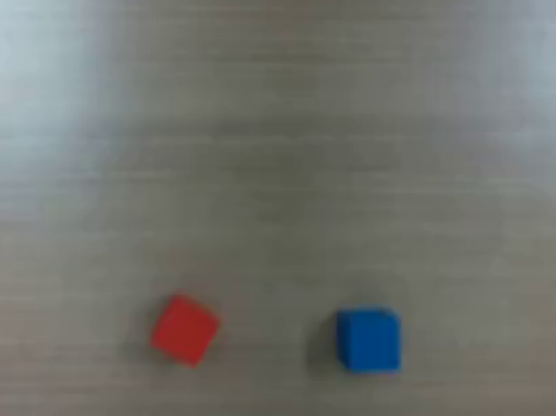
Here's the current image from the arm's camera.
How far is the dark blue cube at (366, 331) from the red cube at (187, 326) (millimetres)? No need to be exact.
86 millimeters
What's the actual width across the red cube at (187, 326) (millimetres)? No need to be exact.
26 millimeters
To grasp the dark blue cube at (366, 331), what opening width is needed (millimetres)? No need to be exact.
31 millimeters
